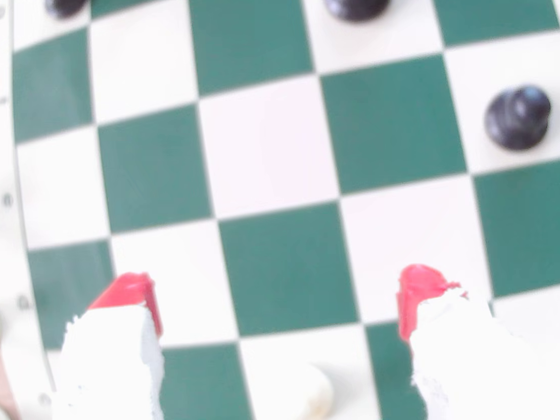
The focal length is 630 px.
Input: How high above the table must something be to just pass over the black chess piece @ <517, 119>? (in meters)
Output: 0.03
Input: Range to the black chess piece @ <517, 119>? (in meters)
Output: 0.15
